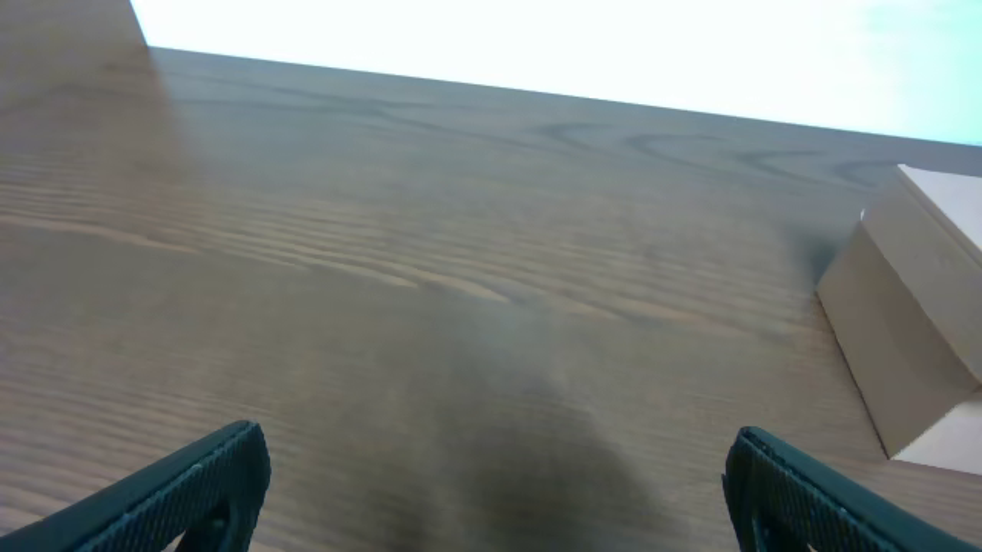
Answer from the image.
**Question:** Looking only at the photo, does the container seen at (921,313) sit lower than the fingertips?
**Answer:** No.

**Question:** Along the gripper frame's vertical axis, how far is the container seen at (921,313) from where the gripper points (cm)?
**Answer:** The gripper should go 5.3 cm down.

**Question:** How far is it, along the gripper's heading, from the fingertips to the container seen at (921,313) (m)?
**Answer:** 0.144 m from the fingertips.

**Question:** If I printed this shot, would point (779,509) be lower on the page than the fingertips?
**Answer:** Yes.

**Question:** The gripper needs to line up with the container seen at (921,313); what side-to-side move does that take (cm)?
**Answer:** It's 21.4 cm right.

